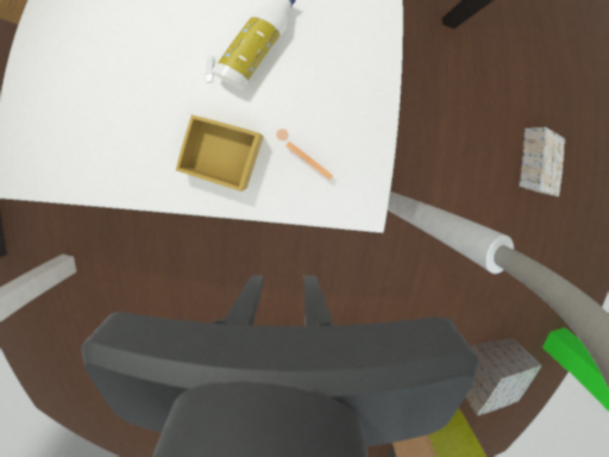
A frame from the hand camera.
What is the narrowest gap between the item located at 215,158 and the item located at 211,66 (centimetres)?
roughly 7 cm
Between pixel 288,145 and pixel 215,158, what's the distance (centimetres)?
roughly 13 cm
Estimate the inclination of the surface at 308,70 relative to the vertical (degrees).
roughly 90 degrees
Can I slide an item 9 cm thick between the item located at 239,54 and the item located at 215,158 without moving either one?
no
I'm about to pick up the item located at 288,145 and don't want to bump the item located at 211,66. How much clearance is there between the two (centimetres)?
roughly 18 cm
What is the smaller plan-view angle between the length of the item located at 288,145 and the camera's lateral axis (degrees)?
roughly 38 degrees
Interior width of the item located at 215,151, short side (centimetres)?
roughly 8 cm
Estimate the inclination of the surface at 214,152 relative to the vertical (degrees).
roughly 90 degrees
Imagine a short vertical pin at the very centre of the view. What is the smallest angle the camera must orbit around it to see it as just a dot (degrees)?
roughly 14 degrees
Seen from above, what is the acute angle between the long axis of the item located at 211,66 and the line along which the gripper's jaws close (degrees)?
roughly 87 degrees
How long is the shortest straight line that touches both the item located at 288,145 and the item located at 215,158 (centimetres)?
roughly 4 cm
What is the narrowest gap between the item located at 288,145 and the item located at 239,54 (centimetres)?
roughly 12 cm
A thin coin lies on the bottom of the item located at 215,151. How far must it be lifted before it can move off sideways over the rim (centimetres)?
roughly 4 cm
